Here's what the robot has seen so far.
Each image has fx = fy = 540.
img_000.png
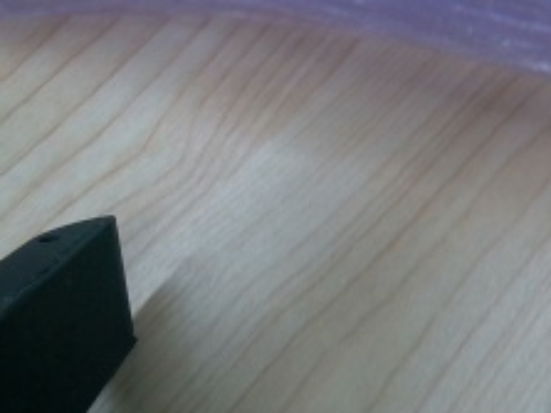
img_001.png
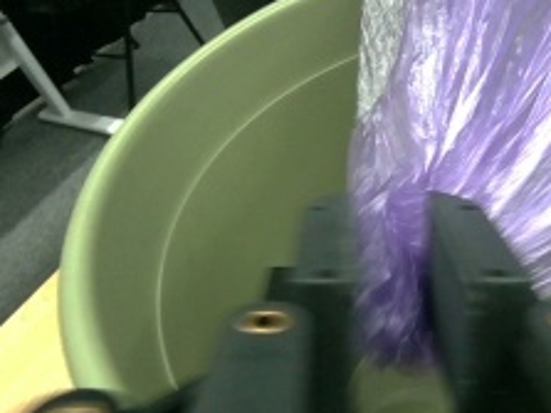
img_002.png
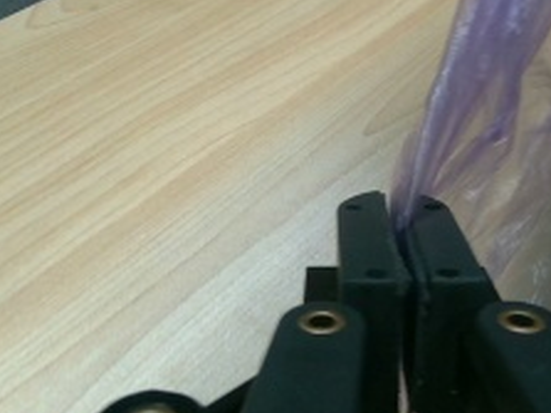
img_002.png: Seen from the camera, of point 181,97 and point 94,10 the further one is point 94,10.
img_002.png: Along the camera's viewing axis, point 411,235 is 10.0 centimeters out.
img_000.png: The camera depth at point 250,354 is 9.4 centimeters.
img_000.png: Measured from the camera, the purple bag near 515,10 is 12.3 centimeters away.
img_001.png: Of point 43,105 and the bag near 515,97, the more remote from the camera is point 43,105.
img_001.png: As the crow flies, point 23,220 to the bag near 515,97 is 179.3 centimeters.
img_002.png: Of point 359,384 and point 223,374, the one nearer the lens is point 359,384.
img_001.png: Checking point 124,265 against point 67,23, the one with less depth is point 124,265.
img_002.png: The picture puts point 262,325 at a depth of 19.1 centimeters.
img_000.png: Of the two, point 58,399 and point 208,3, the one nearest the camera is point 58,399.
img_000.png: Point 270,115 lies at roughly 11.7 centimeters from the camera.
